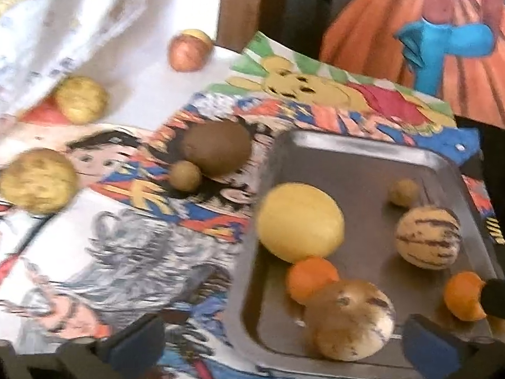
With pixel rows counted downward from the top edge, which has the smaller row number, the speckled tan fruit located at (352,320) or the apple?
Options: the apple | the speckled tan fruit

the apple

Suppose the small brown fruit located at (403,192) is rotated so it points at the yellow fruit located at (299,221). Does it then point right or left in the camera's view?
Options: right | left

left

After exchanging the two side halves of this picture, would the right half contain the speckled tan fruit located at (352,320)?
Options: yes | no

no

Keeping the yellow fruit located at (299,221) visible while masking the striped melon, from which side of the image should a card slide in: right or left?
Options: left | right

right

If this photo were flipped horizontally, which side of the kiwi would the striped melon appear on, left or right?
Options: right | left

left

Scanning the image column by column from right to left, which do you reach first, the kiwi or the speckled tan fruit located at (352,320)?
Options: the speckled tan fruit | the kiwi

the speckled tan fruit

